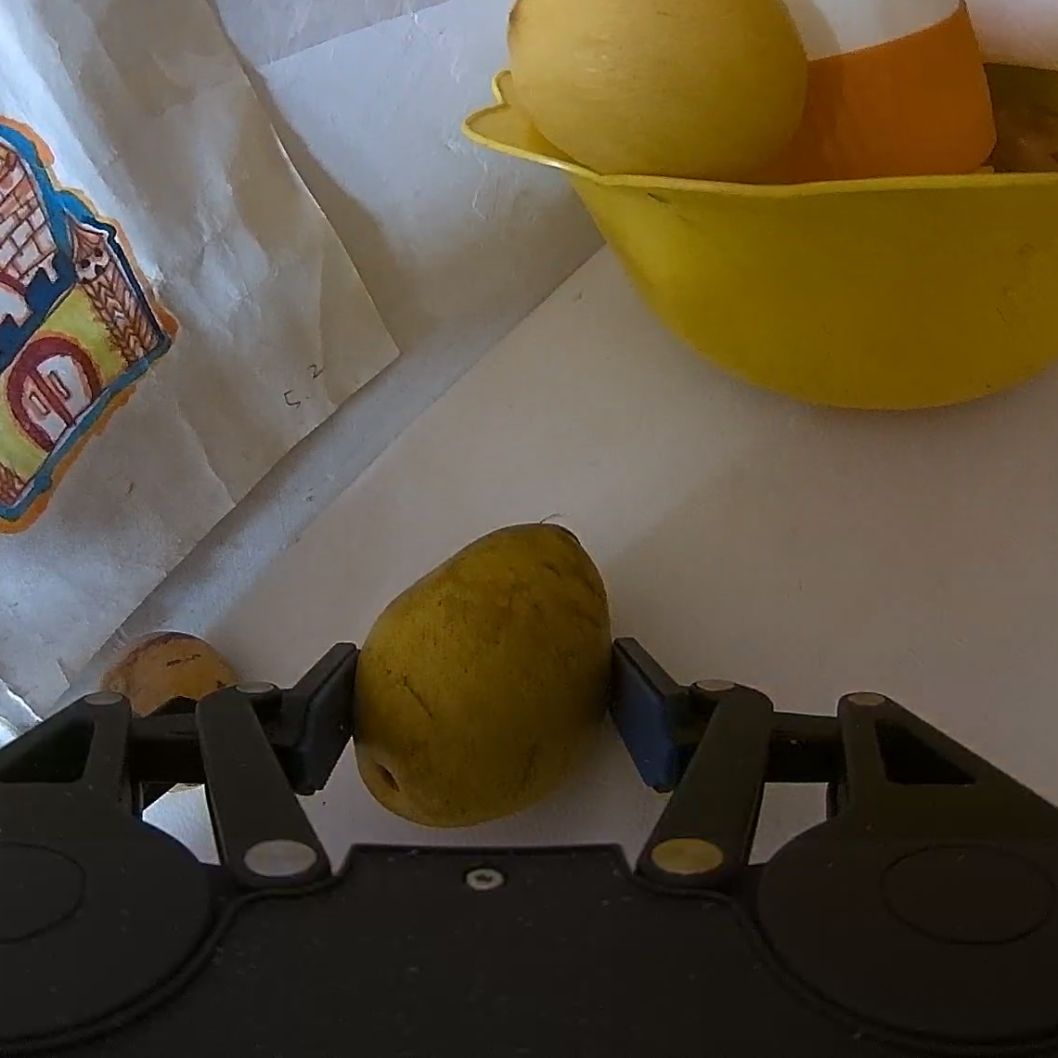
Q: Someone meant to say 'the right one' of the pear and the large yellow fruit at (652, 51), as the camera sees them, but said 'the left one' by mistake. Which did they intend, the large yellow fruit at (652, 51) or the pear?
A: the large yellow fruit
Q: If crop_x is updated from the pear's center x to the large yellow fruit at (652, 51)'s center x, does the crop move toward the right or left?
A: right
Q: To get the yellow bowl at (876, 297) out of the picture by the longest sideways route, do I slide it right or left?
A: left
